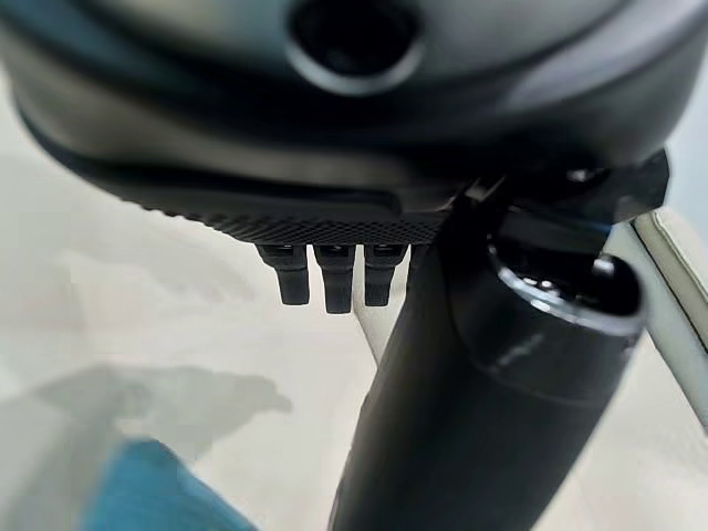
In terms of distance to the camera, which is greater: the surface at (349, 492) or the surface at (248, 422)? Reply in plain English.

Of the surface at (349, 492) and the surface at (248, 422), the one farther from the camera is the surface at (248, 422).

Between the surface at (12, 116) and the surface at (572, 341), which is further from where the shot was taken? Reply in plain English.

Comparing how far the surface at (572, 341) and the surface at (12, 116) are from the camera, the farther is the surface at (12, 116).

The surface at (179, 441) closer than the surface at (56, 493)? Write 1 for yes and 0 for no.

0

distance the surface at (56, 493) and the surface at (12, 116)
In cm, please. Reply in plain English.

Straight-line distance, the surface at (56, 493) to the surface at (12, 116): 20 centimetres.

Give the depth of the surface at (293, 498) relative to the camera. In cm, please. Reply in plain English.

From where the picture was taken, the surface at (293, 498) is about 25 centimetres away.

Work out how far the surface at (572, 341) is from the surface at (349, 492). In cm, please. Reply in plain English.

The surface at (572, 341) and the surface at (349, 492) are 7 centimetres apart.

